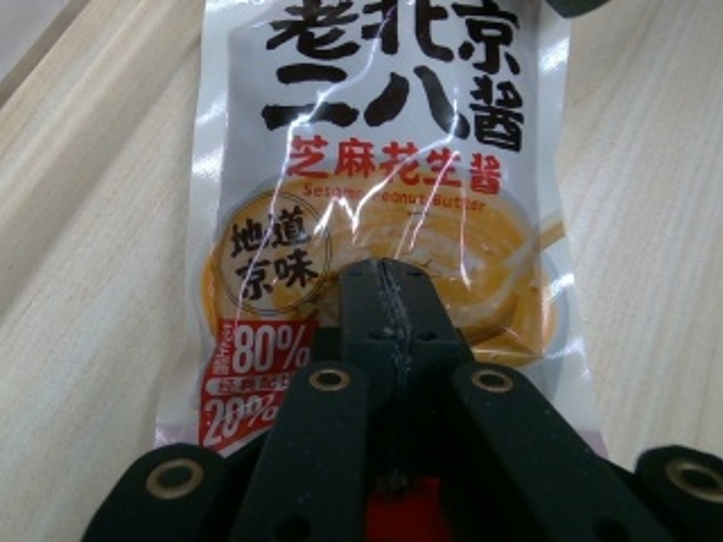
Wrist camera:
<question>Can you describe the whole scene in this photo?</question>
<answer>A glossy, mostly white food packet with large black Chinese characters and red lettering lies on a pale wood-grain surface. A black gripper with brass-coloured rings at its joints reaches in from the bottom and covers part of the packet's front.</answer>
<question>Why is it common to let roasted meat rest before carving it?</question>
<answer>Resting helps the meat hold on to more of its juices when it is cut.</answer>
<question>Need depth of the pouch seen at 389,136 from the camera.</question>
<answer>Roughly 10.3 centimeters.</answer>
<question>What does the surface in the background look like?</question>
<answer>It is a light-coloured surface with a wood-grain pattern.</answer>
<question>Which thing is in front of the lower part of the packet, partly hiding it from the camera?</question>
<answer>The black gripper is in front of the lower part of the packet.</answer>
